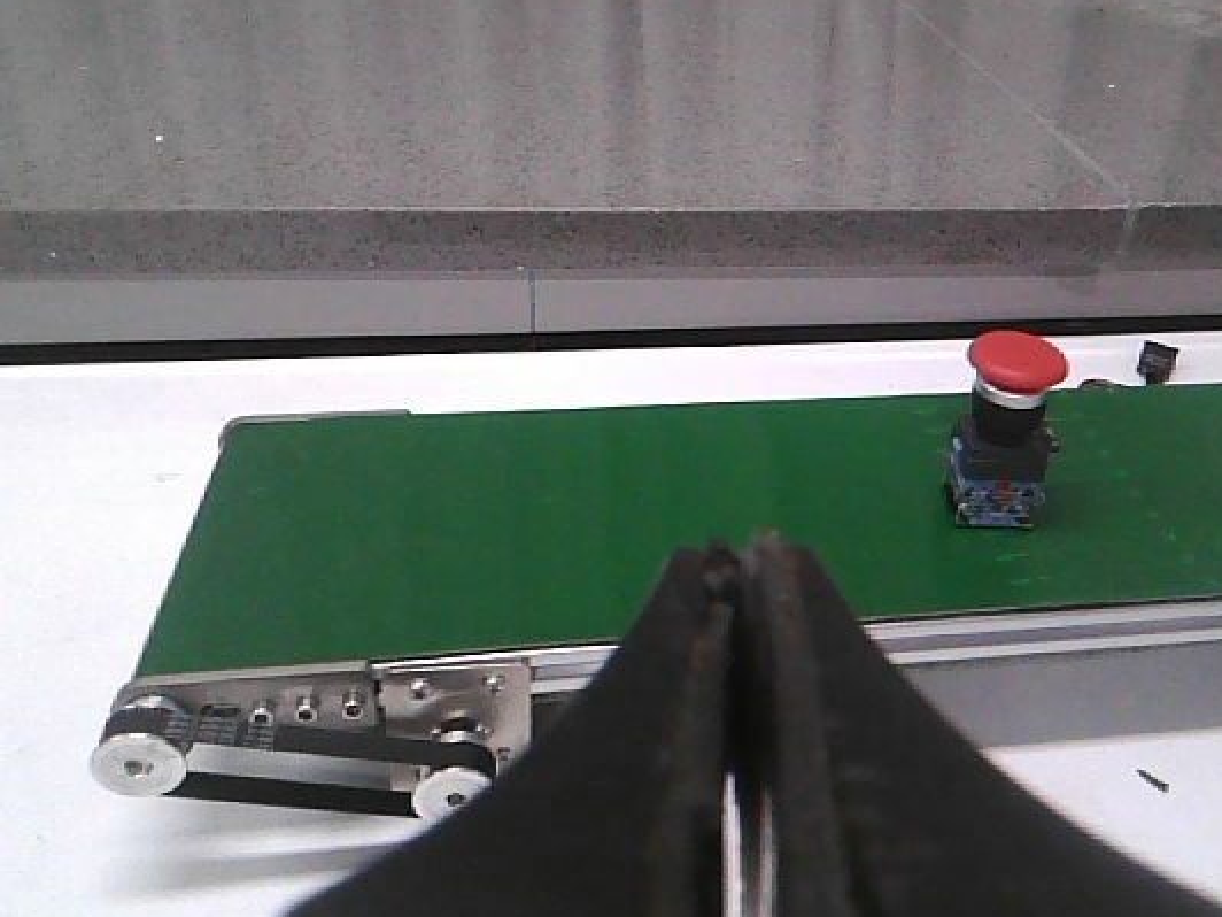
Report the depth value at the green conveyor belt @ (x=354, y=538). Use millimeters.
433 mm
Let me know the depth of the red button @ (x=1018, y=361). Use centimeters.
43.6 cm
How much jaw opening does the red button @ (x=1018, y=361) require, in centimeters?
3.6 cm
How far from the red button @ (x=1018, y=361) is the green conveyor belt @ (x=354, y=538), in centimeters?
26.4 cm
